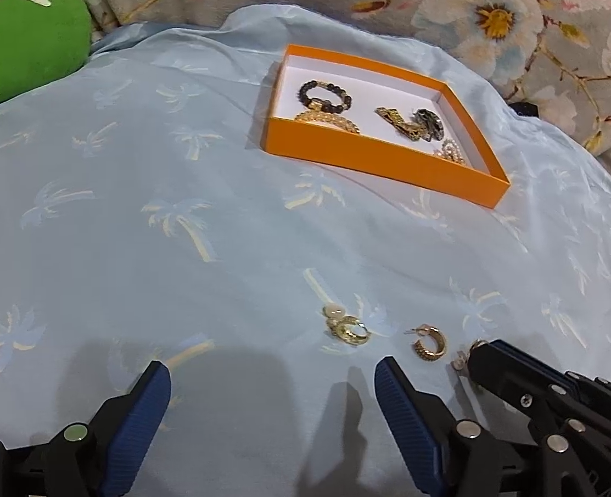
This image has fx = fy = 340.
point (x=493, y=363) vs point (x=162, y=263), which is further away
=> point (x=162, y=263)
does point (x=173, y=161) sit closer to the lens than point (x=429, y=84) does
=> yes
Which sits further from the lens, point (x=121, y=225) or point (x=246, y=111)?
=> point (x=246, y=111)
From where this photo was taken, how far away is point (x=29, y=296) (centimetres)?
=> 11.8
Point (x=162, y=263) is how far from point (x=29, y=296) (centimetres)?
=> 7.0
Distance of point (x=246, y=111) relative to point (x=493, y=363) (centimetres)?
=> 26.8
